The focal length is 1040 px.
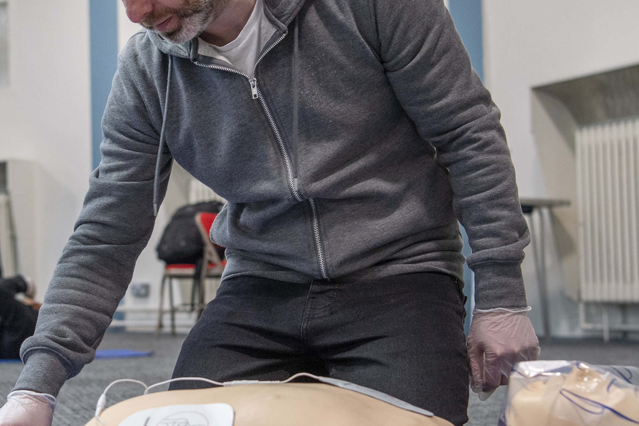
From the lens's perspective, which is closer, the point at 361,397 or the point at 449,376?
the point at 361,397

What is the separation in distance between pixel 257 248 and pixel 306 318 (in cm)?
13

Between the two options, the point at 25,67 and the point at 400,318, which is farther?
the point at 25,67

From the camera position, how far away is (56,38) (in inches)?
292

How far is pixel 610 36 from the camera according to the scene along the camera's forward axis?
5.18 meters

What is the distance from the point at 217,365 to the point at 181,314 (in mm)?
5862

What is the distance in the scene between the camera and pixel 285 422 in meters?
1.04

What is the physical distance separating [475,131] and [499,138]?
3 centimetres

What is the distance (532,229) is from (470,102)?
4.16m

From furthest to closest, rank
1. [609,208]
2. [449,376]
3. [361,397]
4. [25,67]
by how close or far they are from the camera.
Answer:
1. [25,67]
2. [609,208]
3. [449,376]
4. [361,397]

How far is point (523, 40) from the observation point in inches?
220

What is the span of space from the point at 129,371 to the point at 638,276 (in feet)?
8.72

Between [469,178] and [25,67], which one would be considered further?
[25,67]

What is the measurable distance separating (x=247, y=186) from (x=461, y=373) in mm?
381

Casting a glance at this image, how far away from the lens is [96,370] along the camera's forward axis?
153 inches

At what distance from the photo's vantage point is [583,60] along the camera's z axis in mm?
5298

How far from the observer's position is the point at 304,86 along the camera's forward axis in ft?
4.60

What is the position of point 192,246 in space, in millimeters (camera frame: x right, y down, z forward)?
(-741, 198, 6057)

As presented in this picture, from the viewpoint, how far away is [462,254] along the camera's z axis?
4.86 ft

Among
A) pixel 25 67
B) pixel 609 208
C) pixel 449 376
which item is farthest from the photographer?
pixel 25 67

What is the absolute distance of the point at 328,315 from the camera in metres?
1.40

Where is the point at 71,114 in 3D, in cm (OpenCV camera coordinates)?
(-178, -71, 736)

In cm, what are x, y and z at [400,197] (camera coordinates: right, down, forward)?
(11, -2, 143)
